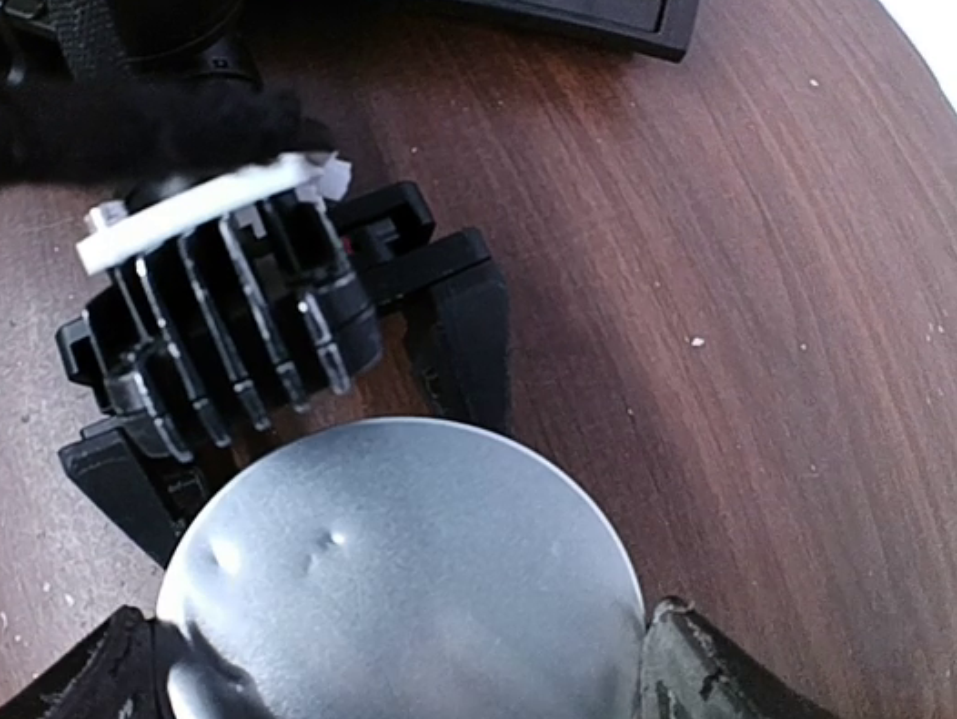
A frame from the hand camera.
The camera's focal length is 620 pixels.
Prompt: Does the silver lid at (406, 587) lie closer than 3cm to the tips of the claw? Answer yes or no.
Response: yes

